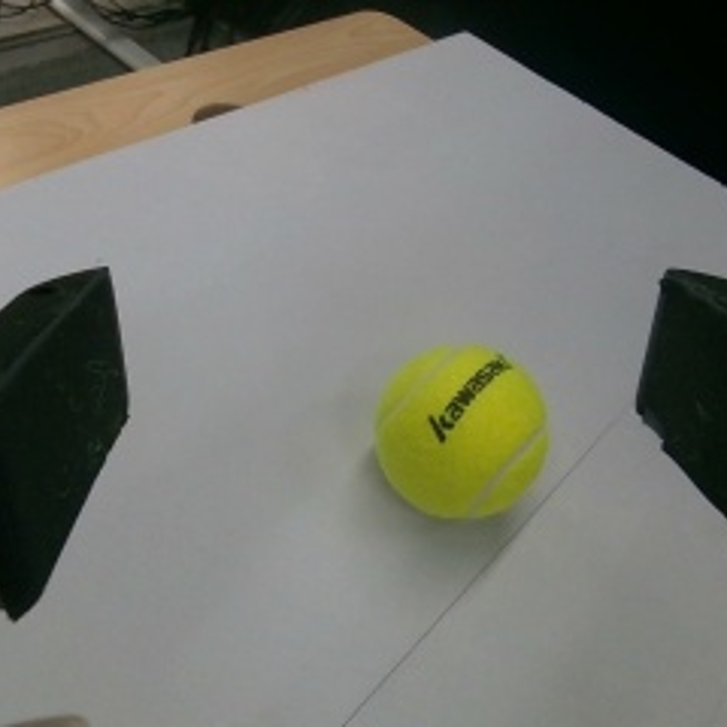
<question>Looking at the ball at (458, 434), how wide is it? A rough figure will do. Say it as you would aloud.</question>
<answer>six centimetres</answer>
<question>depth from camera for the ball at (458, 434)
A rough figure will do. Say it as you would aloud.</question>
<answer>twenty-two centimetres</answer>
